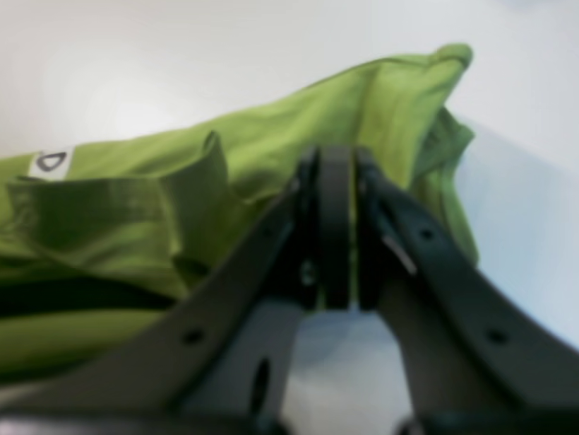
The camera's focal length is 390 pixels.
Quick one: depth of point (464, 88)? In metres, please. Answer in a sentence. Answer: The estimated depth of point (464, 88) from the camera is 0.204 meters.
Could you figure out which of point (457, 313) and point (160, 120) is farther away? Answer in a sentence. Answer: In terms of distance to the camera, between point (457, 313) and point (160, 120) the larger belongs to point (160, 120).
In this picture, how far from the camera is point (82, 119)? In metres, please. Answer in a sentence. Answer: In this image, the depth of point (82, 119) is roughly 0.238 meters.
Where along the depth axis is point (244, 24), counting from the camera? In metres, please. Answer in a sentence. Answer: Point (244, 24) is at a depth of 0.242 meters.
the camera and point (279, 94) less than 0.12 meters apart? (Y/N) Answer: N
Distance of point (361, 17) from the lens? In metres, please. Answer in a sentence. Answer: The camera is separated from point (361, 17) by 0.230 meters.
Q: distance between point (279, 94) and point (361, 17)? In metres, please. Answer in a sentence. Answer: Point (361, 17) lies at a distance from point (279, 94) of about 0.073 meters.
